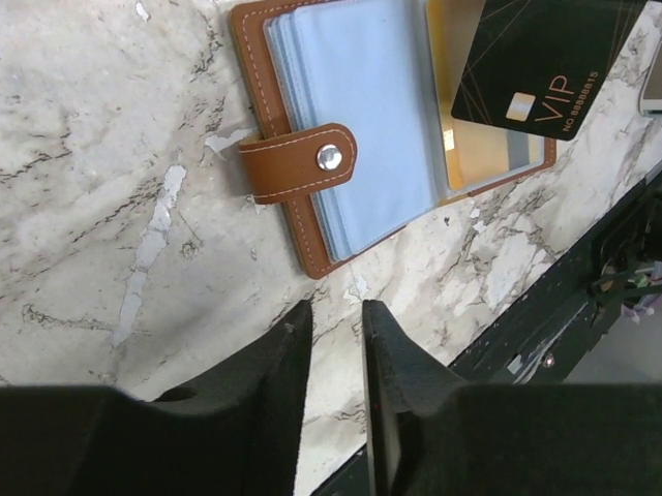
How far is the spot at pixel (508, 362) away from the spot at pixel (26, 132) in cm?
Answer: 30.8
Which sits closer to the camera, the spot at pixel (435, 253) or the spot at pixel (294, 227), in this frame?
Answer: spot at pixel (294, 227)
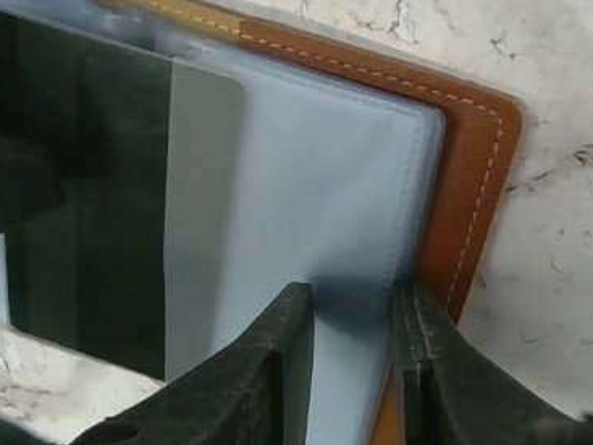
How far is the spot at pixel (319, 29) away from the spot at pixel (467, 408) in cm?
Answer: 8.4
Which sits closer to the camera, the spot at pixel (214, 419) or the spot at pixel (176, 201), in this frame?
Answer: spot at pixel (214, 419)
